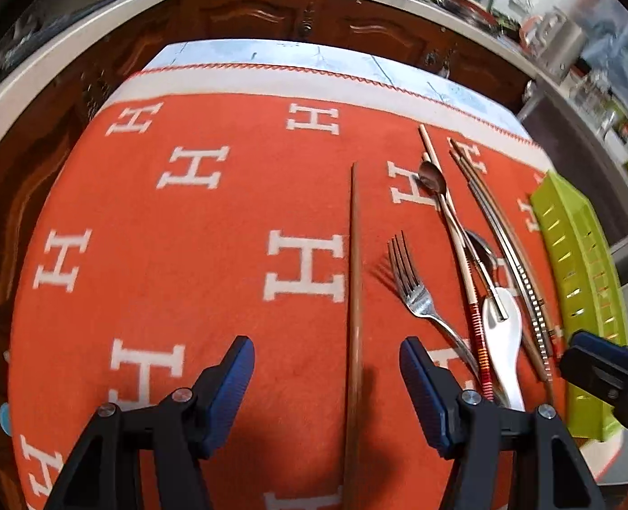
Point to the orange cloth. Don't guess: give NOT_FOUND if it isn't shown. (190,246)
Estimate how far point (185,380) lies from point (531,252) in the physical scene. Approximately 310 mm
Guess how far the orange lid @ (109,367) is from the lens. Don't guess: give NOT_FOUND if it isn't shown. NOT_FOUND
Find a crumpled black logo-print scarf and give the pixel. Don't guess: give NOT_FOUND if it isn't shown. NOT_FOUND
